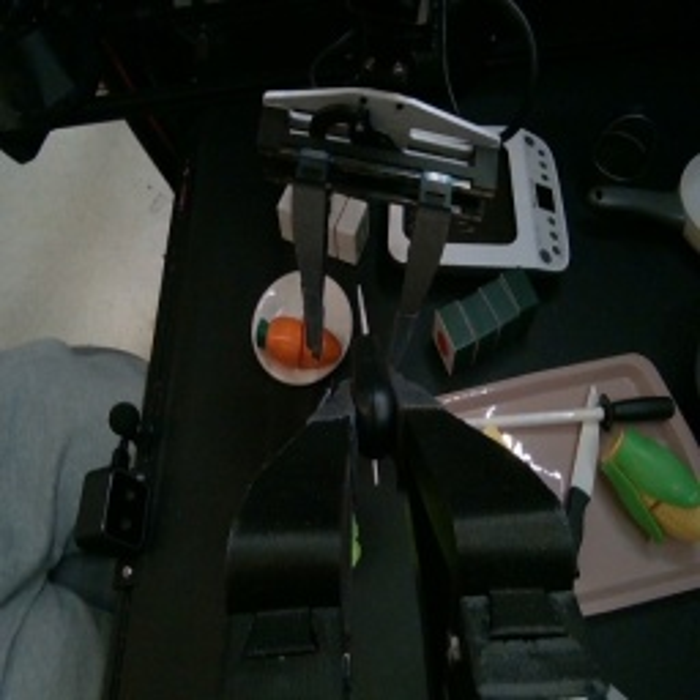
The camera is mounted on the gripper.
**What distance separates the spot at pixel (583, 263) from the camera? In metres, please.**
0.424

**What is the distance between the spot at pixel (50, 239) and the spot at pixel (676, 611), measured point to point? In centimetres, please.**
162.1

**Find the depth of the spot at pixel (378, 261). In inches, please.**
17.5

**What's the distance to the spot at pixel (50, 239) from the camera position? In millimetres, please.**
1339

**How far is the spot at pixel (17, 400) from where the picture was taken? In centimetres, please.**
53.1

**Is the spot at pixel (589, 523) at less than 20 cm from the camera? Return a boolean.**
false

